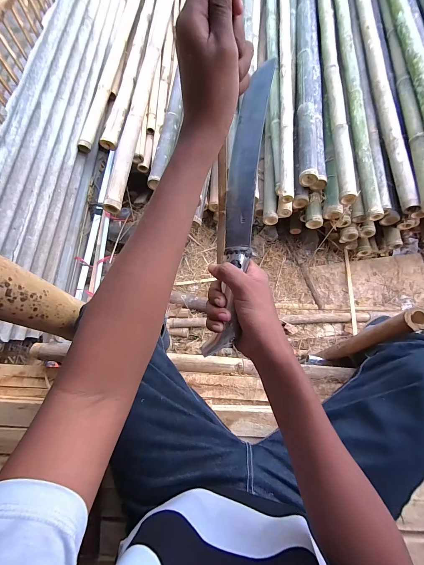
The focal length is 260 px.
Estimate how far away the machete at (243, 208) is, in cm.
33.0
